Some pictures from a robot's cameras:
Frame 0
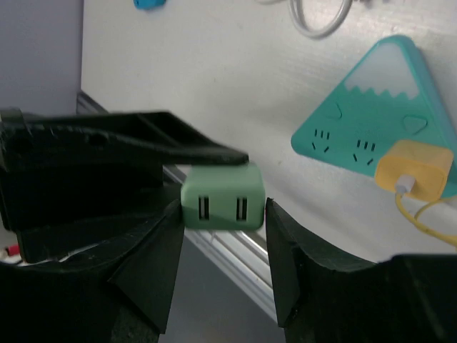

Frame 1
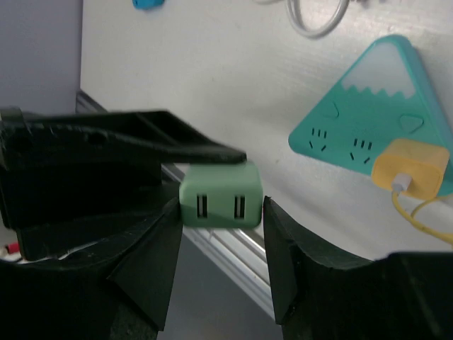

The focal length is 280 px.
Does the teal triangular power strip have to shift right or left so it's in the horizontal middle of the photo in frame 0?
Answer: Left
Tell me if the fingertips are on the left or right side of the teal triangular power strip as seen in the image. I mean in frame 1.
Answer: Left
